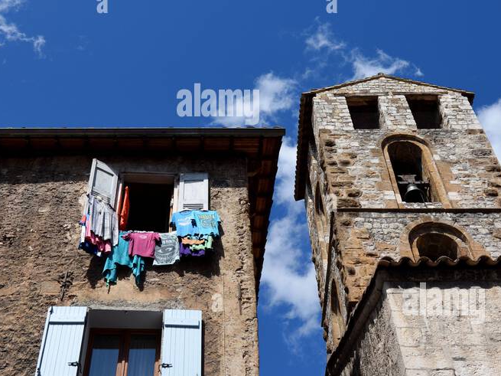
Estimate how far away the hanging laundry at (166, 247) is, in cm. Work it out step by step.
Endpoints: (166, 233), (166, 266)
True span ≈ 39.8 cm
Apparent span = 266 - 233 = 33 px
Focal length ≈ 680 px
Depth = focal length · true span / apparent span = 680 · 39.8 / 33 = 820.1 cm
